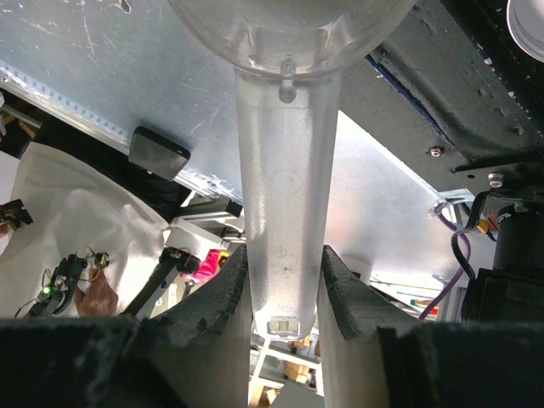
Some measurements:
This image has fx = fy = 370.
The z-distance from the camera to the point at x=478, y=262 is 50.3 cm.
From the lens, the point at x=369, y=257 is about 69.3 cm away.
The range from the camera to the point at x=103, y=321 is 3.6 cm.
